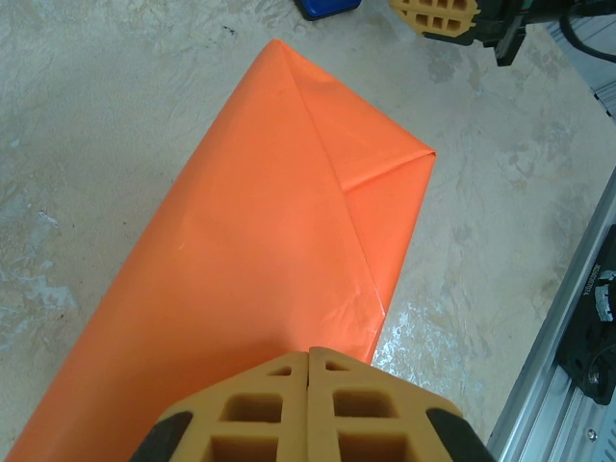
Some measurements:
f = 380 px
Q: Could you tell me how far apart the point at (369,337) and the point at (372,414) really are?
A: 2.8 cm
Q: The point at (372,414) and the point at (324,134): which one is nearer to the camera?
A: the point at (372,414)
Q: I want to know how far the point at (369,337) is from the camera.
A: 10.0 cm
